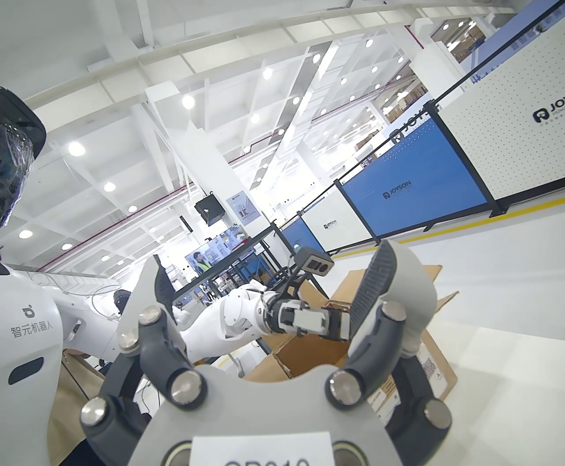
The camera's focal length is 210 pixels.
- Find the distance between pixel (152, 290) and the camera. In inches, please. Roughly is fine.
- about 4 in
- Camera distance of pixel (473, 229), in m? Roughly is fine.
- about 1.89 m
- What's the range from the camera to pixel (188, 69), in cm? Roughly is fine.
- about 352 cm
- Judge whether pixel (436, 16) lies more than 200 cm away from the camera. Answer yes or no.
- yes
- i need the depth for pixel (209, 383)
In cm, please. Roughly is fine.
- about 6 cm
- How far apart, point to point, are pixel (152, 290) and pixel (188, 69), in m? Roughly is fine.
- about 4.61 m
